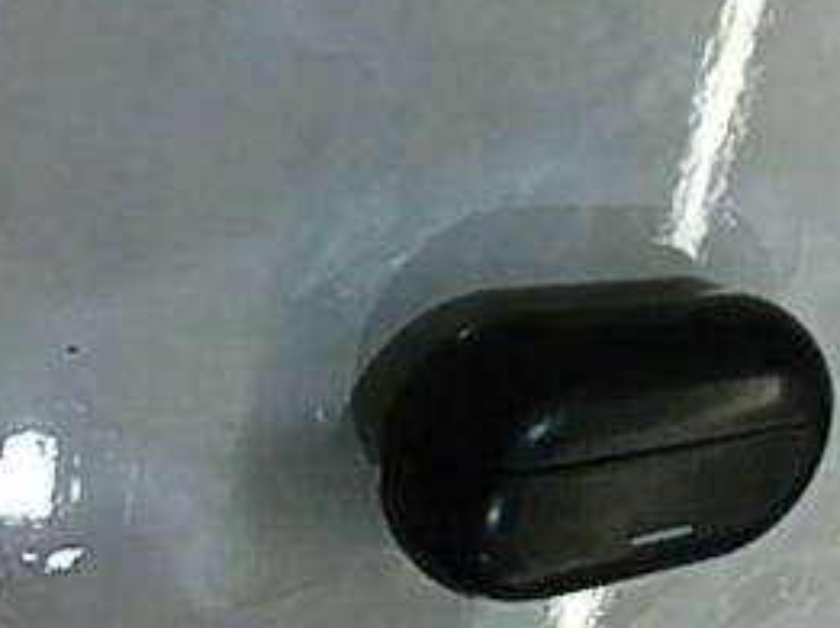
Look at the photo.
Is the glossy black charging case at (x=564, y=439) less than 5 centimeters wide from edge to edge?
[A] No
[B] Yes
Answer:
[B] Yes
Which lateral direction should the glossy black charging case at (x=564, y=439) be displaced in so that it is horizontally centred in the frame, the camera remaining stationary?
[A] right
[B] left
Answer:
[B] left
